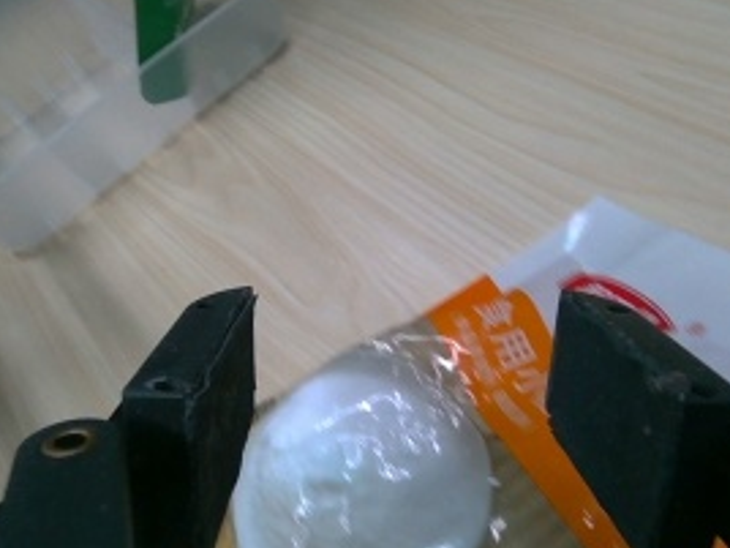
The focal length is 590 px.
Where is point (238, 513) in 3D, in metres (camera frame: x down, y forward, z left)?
(0.075, 0.183, 0.040)

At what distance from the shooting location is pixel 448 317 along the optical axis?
21.1 cm

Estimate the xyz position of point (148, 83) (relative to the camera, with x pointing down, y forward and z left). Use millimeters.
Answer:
(-100, 309, 114)

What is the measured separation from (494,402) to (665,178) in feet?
0.429

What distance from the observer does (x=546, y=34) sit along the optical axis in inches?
12.67

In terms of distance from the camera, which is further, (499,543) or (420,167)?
(420,167)

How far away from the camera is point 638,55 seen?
296 mm

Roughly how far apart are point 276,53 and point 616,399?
34.3 cm

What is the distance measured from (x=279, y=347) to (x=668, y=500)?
0.641ft

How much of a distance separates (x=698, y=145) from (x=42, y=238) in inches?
12.93

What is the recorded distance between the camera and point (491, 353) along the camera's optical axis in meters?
0.204

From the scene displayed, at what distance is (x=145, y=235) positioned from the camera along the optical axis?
311 mm

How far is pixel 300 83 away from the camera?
0.350m

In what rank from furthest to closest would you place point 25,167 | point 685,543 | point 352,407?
point 25,167
point 352,407
point 685,543

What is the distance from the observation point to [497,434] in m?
0.182

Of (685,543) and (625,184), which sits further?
(625,184)

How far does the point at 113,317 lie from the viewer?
0.934 feet

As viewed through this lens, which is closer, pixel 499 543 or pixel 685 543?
pixel 685 543

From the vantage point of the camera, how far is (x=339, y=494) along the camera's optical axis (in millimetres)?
174

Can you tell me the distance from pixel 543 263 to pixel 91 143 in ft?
0.769

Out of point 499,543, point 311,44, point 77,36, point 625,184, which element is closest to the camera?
point 499,543

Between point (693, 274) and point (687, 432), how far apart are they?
160mm

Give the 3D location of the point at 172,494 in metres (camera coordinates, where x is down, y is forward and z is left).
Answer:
(0.026, 0.069, 0.023)
